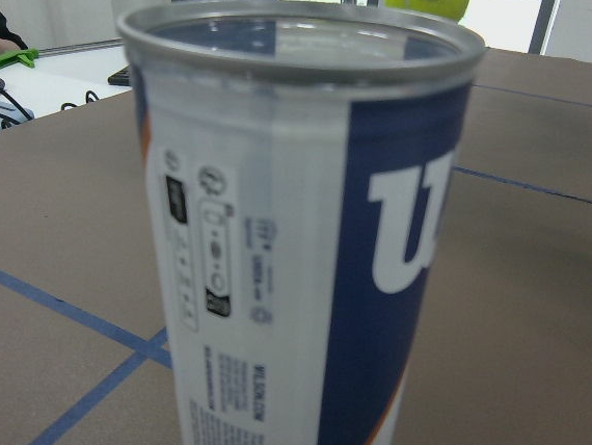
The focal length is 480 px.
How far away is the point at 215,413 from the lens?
0.417 ft

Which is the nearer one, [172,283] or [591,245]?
[172,283]

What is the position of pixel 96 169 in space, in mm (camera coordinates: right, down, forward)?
(-211, -55, 514)

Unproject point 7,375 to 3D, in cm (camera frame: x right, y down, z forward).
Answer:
(-16.7, 8.9, 28.1)

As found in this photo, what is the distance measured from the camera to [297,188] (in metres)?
0.088

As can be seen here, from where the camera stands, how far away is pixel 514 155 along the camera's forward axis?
603 millimetres

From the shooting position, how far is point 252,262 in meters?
0.097

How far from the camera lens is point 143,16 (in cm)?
10.8

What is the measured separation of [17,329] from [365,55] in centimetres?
29.1

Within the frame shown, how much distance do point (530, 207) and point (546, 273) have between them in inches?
4.61

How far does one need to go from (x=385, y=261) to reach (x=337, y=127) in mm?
32

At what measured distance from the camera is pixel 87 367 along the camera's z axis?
0.289 metres

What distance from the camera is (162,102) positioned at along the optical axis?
9.0 cm

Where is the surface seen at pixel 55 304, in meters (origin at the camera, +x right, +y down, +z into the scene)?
(-0.166, 0.056, 0.335)

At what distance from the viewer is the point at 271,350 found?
10.8 centimetres

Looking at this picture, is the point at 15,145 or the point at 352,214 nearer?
the point at 352,214

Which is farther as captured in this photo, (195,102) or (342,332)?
(342,332)

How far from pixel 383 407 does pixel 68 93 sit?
1.098m

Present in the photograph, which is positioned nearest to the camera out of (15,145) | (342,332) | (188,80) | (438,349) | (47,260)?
(188,80)

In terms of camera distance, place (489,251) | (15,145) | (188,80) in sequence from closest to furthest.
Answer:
(188,80) < (489,251) < (15,145)

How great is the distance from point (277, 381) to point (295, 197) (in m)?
0.049

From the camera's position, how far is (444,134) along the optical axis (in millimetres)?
98
